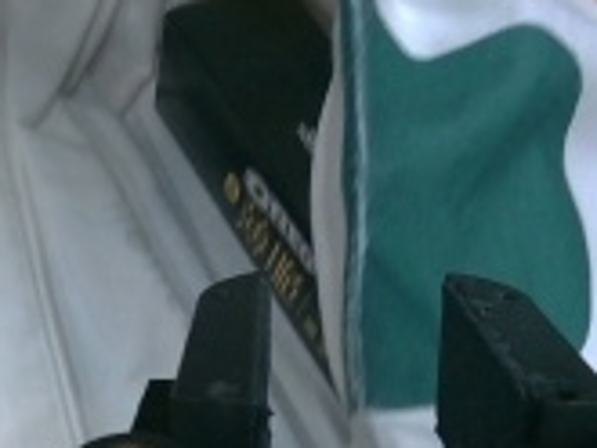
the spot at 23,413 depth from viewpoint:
22.4 cm
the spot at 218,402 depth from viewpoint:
7.3 cm
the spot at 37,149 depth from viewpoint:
25.6 cm
